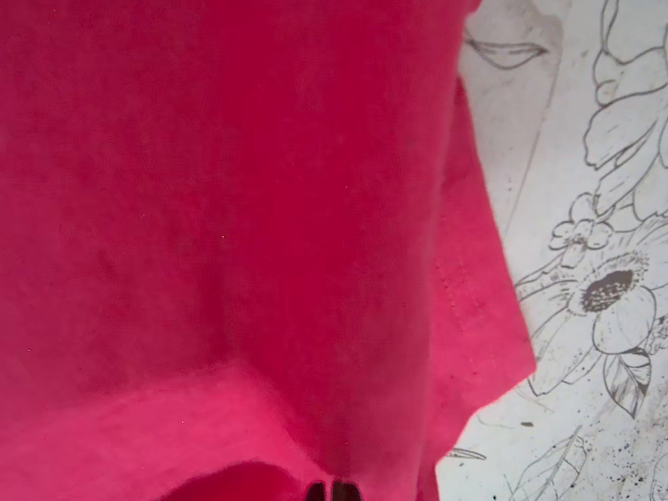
Prompt: Which is the closer of the two, pixel x=564, y=187 or pixel x=194, y=244?
Response: Pixel x=194, y=244 is closer.

Prompt: What is the Euclidean distance between pixel x=67, y=324 and pixel x=194, y=244?
Response: Roughly 29 mm.

Prompt: What distance separates pixel x=620, y=286 from the camera?
Response: Somewhere near 158 mm.

Prompt: Checking: how far is pixel x=543, y=357 from my camera right now?
Response: I'd say 157 mm.

Prompt: Determine the distance from pixel x=543, y=357 to pixel x=586, y=442.
Response: Just about 67 mm.

Prompt: Is pixel x=586, y=442 less than 400 mm from the camera?
Response: Yes.

Prompt: Quick one: depth of pixel x=67, y=324?
Response: That's 89 mm.

